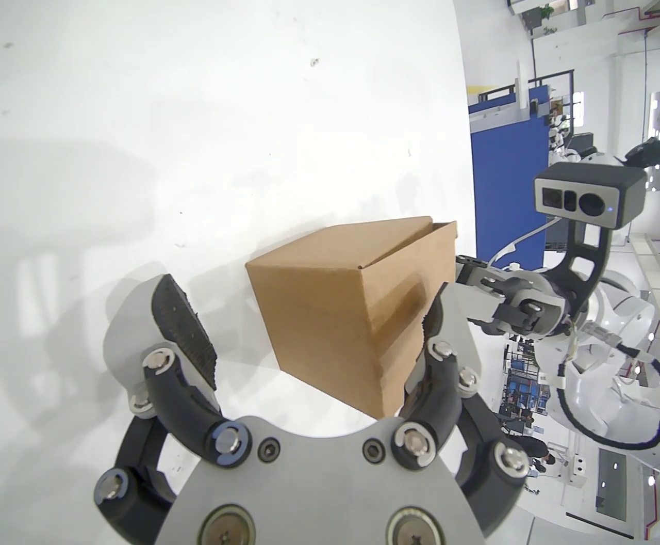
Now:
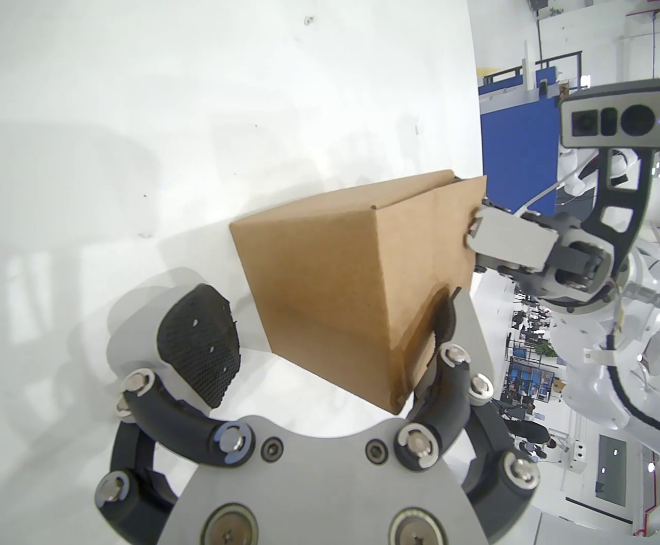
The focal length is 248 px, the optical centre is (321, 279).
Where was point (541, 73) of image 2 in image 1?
[534, 91]
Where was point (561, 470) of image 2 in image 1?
[561, 484]
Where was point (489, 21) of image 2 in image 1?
[483, 41]
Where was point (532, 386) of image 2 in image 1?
[531, 399]
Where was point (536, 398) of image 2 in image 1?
[535, 411]
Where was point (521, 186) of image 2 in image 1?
[513, 201]
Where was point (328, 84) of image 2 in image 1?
[330, 116]
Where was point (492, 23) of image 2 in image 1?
[487, 43]
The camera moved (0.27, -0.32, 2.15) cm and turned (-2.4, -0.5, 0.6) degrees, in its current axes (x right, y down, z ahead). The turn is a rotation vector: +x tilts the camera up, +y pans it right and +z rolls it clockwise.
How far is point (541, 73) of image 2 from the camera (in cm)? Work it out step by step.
Same point in image 1: (534, 91)
Lens distortion: too large to triangulate
Depth by eye: about 190.3 cm
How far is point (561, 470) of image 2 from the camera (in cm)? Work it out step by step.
Same point in image 1: (561, 484)
Lens distortion: too large to triangulate
Depth by eye: about 471.1 cm
